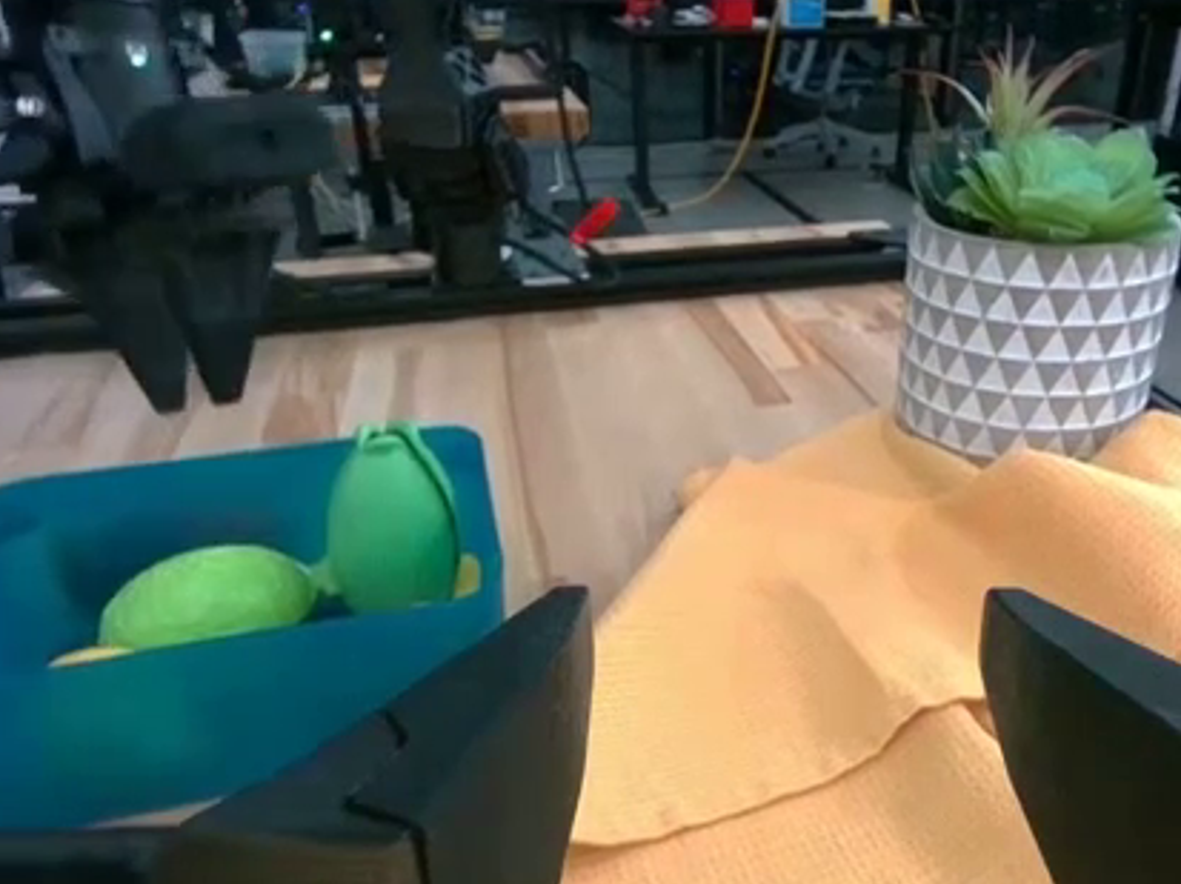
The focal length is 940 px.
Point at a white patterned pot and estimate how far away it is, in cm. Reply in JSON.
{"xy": [1030, 339], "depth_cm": 43.0}
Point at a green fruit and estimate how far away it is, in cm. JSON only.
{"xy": [218, 590], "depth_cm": 31.6}
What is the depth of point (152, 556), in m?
0.344
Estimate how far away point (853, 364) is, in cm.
61.6
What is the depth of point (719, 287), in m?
0.740
